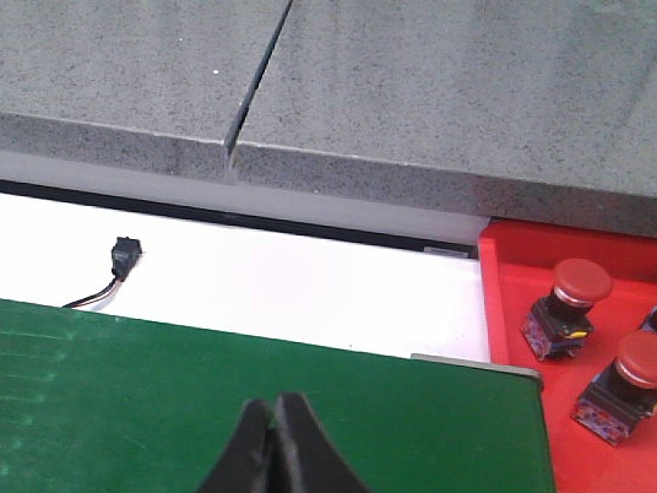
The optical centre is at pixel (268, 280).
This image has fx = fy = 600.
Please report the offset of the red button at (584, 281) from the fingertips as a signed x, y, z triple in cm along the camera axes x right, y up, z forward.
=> [20.8, 3.1, 29.1]
